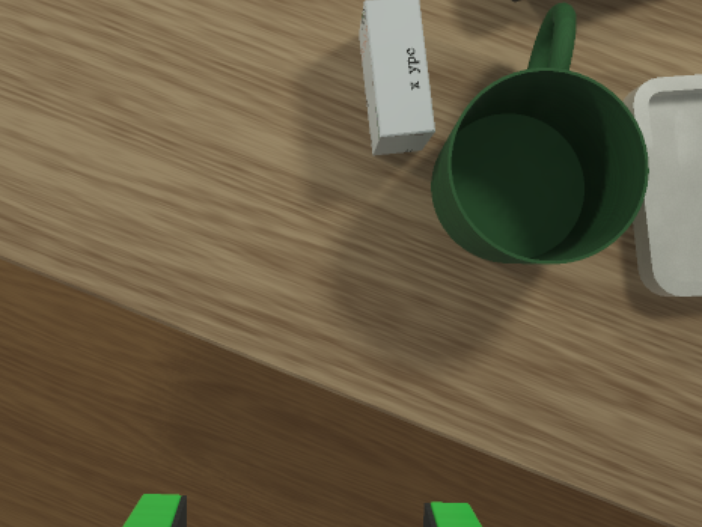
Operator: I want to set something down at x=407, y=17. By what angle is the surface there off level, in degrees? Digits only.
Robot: 0
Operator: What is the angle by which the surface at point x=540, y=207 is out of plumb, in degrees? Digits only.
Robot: 90
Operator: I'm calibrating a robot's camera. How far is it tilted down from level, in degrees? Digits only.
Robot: 87
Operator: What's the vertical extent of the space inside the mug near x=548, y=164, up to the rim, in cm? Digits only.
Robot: 7.0
